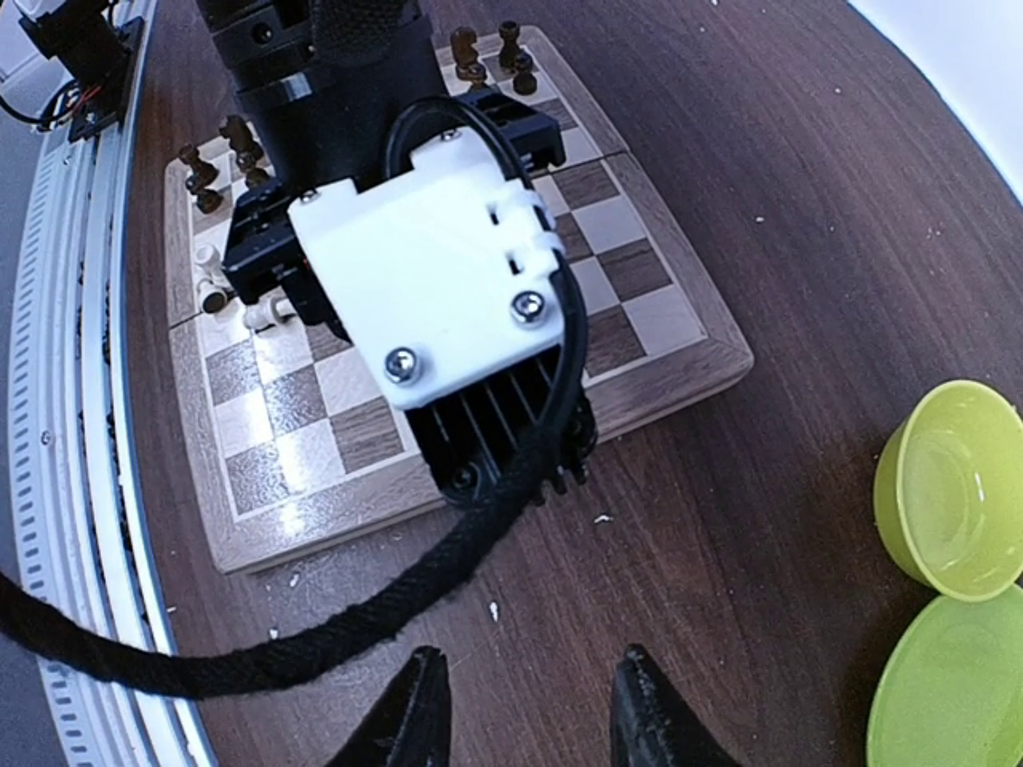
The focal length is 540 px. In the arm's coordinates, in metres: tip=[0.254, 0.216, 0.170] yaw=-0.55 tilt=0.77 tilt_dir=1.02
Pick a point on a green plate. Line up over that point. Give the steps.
Green plate: pixel (929, 710)
Where the gripper would land: (529, 611)
Error right in the picture ≈ 0.226 m
Error up in the picture ≈ -0.090 m
Picture right, in the arm's axes = (cos(yaw), sin(yaw)) = (cos(-0.55), sin(-0.55)) = (0.853, -0.523)
Picture up, in the arm's axes = (-sin(yaw), cos(yaw)) = (0.523, 0.853)
Move = error right × picture right + error up × picture up = 0.226 × (0.853, -0.523) + (-0.090) × (0.523, 0.853) = (0.146, -0.195) m
New position = tip + move = (0.254, 0.216) + (0.146, -0.195) = (0.400, 0.021) m
Distance to move = √(0.146² + (-0.195)²) = 0.244 m
Lined up before moving (within 0.02 m)? 0.244 ≥ 0.02, so no
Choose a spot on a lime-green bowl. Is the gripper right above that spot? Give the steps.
Lime-green bowl: pixel (950, 470)
Where the gripper would land: (529, 611)
Error right in the picture ≈ 0.244 m
Error up in the picture ≈ 0.049 m
Picture right, in the arm's axes = (cos(yaw), sin(yaw)) = (cos(-0.55), sin(-0.55)) = (0.853, -0.523)
Picture up, in the arm's axes = (-sin(yaw), cos(yaw)) = (0.523, 0.853)
Move = error right × picture right + error up × picture up = 0.244 × (0.853, -0.523) + 0.049 × (0.523, 0.853) = (0.234, -0.086) m
New position = tip + move = (0.254, 0.216) + (0.234, -0.086) = (0.488, 0.130) m
Distance to move = √(0.234² + (-0.086)²) = 0.249 m
Lined up (within 0.02 m)? 0.249 ≥ 0.02, so no
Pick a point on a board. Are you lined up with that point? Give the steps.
Board: pixel (304, 459)
Where the gripper would land: (529, 611)
Error right in the picture ≈ -0.106 m
Error up in the picture ≈ 0.070 m
Picture right, in the arm's axes = (cos(yaw), sin(yaw)) = (cos(-0.55), sin(-0.55)) = (0.853, -0.523)
Picture up, in the arm's axes = (-sin(yaw), cos(yaw)) = (0.523, 0.853)
Move = error right × picture right + error up × picture up = -0.106 × (0.853, -0.523) + 0.070 × (0.523, 0.853) = (-0.054, 0.115) m
New position = tip + move = (0.254, 0.216) + (-0.054, 0.115) = (0.200, 0.331) m
Distance to move = √((-0.054)² + 0.115²) = 0.127 m
Lined up (within 0.02 m)? 0.127 ≥ 0.02, so no
